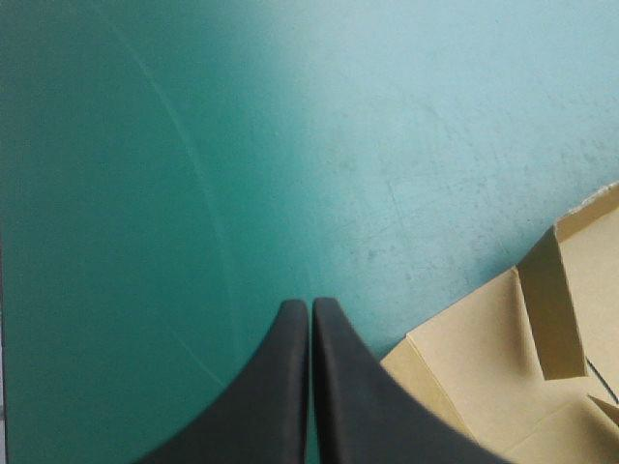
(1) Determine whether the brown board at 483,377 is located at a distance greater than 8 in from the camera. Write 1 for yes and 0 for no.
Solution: 1
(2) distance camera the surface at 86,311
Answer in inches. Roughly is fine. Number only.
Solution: 16
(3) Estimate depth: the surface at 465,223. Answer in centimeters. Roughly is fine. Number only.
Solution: 39
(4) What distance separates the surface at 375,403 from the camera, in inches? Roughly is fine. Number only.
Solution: 3
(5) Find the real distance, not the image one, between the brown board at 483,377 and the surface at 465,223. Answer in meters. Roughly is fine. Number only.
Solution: 0.12
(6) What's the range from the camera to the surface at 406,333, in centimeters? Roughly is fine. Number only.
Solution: 37
